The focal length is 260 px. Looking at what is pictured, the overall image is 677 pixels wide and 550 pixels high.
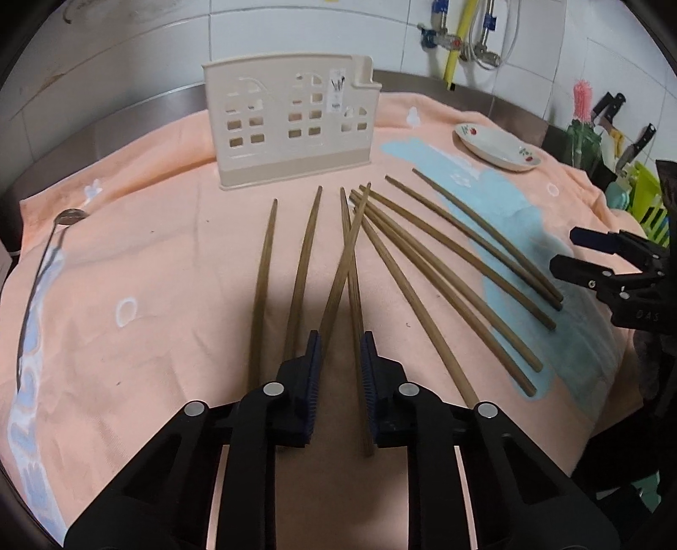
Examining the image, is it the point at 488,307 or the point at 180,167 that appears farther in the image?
the point at 180,167

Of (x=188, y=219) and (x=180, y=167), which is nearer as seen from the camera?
(x=188, y=219)

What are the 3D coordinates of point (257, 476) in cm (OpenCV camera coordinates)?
(-1.9, 4.7, 4.5)

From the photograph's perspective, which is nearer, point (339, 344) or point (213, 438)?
point (213, 438)

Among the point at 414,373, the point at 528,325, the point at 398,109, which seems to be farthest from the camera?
the point at 398,109

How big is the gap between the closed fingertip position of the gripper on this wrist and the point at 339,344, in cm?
2.3

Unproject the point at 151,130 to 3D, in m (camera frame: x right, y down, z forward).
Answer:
(-0.255, -0.191, 0.241)

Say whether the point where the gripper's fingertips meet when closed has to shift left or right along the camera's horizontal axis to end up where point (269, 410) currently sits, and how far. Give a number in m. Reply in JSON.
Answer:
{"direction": "left", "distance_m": 0.022}

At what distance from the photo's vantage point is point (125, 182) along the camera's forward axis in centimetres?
24.1

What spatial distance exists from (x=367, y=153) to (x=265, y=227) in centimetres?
17.2

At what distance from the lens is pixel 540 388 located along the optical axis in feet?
0.43

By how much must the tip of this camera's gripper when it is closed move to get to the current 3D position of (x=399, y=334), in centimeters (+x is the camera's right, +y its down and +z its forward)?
(3.7, 0.4, 2.9)

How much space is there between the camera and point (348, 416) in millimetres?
124

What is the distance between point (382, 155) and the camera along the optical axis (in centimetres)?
34.1

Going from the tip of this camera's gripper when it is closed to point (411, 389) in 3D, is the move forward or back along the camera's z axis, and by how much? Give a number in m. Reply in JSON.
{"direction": "back", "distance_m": 0.052}

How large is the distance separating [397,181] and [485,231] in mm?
115

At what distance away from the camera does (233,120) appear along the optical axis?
0.671 ft

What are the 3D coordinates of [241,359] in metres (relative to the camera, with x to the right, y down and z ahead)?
(-0.058, 0.050, 0.139)

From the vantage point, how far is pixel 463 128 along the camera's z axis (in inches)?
16.95

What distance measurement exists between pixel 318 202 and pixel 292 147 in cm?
7.2

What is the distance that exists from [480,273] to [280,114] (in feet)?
0.78

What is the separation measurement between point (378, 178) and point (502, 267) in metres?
0.17

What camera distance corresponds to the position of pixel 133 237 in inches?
7.71

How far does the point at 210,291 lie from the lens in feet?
0.55

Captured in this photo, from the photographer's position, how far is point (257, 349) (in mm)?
145

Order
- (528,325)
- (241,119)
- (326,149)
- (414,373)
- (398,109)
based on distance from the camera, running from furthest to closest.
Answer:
1. (398,109)
2. (326,149)
3. (241,119)
4. (528,325)
5. (414,373)

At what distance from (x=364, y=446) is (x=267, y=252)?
5.98 inches
